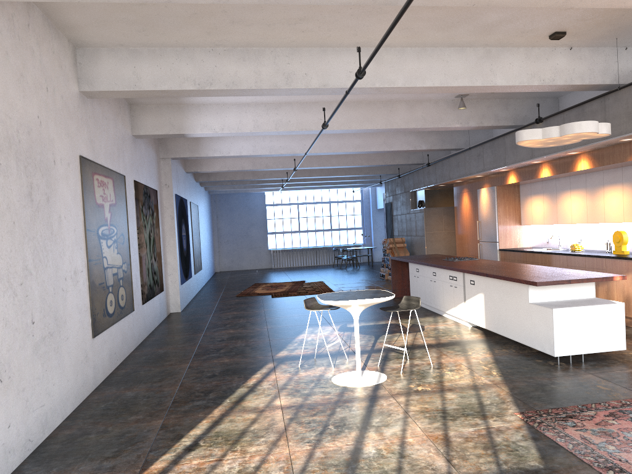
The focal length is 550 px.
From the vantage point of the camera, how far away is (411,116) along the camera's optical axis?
10.0 meters

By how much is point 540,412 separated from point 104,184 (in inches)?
233

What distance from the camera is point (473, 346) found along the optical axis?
7413 mm

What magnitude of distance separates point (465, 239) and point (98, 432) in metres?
10.8

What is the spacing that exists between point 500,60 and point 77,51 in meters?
5.25

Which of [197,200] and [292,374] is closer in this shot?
[292,374]

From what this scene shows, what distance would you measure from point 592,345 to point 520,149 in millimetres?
4714

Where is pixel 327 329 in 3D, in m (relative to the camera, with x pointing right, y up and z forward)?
(-0.20, -1.36, 9.22)

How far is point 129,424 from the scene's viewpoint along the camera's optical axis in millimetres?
5027

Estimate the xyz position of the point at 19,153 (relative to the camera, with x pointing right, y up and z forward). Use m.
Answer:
(-2.69, 0.81, 4.60)

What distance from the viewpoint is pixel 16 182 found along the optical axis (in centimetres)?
452

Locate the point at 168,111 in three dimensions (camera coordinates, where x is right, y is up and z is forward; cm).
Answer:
(-293, 235, 935)

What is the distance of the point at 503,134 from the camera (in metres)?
10.4

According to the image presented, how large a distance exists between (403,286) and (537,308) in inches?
251

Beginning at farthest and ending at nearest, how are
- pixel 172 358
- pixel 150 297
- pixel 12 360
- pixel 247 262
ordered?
1. pixel 247 262
2. pixel 150 297
3. pixel 172 358
4. pixel 12 360

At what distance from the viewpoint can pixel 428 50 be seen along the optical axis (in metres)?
7.06

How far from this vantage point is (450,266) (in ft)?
29.6

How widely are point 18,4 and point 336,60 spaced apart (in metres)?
3.47

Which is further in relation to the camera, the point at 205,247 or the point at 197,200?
the point at 205,247

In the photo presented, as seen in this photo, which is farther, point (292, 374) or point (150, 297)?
point (150, 297)

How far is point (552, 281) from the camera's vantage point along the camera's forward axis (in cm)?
629

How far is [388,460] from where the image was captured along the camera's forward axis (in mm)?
3964

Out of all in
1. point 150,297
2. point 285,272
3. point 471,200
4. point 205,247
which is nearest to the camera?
point 150,297
